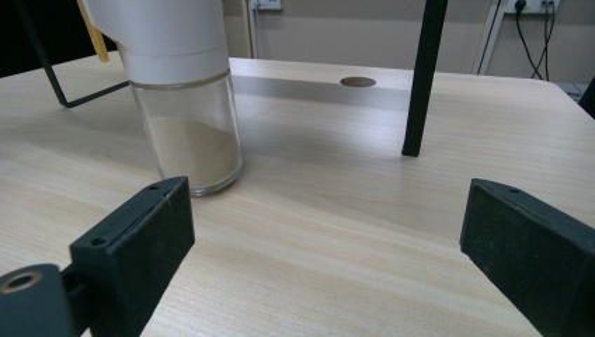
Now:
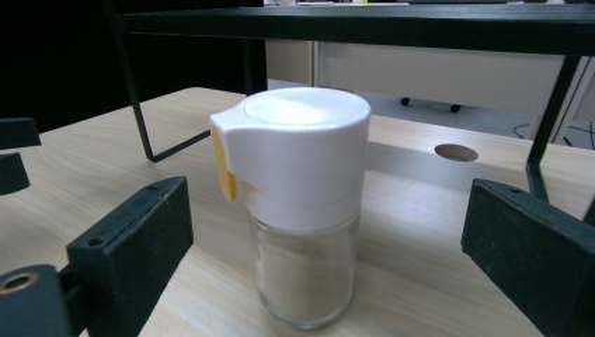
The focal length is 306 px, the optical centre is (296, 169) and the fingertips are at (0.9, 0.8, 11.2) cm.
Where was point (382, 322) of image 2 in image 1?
[270, 187]
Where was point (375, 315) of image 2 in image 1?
[264, 184]
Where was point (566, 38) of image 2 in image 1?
out of view
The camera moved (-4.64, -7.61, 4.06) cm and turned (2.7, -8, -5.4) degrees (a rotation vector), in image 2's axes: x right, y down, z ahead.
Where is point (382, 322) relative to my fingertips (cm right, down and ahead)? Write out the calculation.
Same point in image 1: (270, 187)
Lens distortion: small
Corrected for the turn = (270, 187) rotated by (-2.7, 8, 5.4) degrees = (310, 201)
Disparity in y = 201 - 322 = -121 px
Pixels from centre = 201 - 169 = 32 px
Depth = (focal length * move down - pixels from centre * move ahead) / disparity = (306 * (-7.61) - 32 * 4.06) / (-121) = (-2328.66 - 129.92) / (-121) = -2458.58 / (-121) = 20.3 cm
Right of the camera = (x - centre x) * depth / focal length = (382 - 296) * 20.3 / 306 = 5.7 cm
Down from the camera = (y - centre y) * depth / focal length = (322 - 169) * 20.3 / 306 = 10.2 cm
From the fingertips = (right, down, depth) - fingertips = (5.7, 10.2, 20.3) - (0.9, 0.8, 11.2) = (4.8, 9.4, 9.1) cm
Between the fingers? no
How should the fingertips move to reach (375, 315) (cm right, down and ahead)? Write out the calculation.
Same point in image 1: (264, 184)
Lens distortion: small
Corrected for the turn = (264, 184) rotated by (-2.7, 8, 5.4) degrees = (305, 197)
Disparity in y = 197 - 315 = -118 px
Pixels from centre = 197 - 169 = 28 px
Depth = (focal length * move down - pixels from centre * move ahead) / disparity = (306 * (-7.61) - 28 * 4.06) / (-118) = (-2328.66 - 113.68) / (-118) = -2442.34 / (-118) = 20.7 cm
Right of the camera = (x - centre x) * depth / focal length = (375 - 296) * 20.7 / 306 = 5.3 cm
Down from the camera = (y - centre y) * depth / focal length = (315 - 169) * 20.7 / 306 = 9.9 cm
From the fingertips = (right, down, depth) - fingertips = (5.3, 9.9, 20.7) - (0.9, 0.8, 11.2) = (4.4, 9.1, 9.5) cm
Between the fingers? no
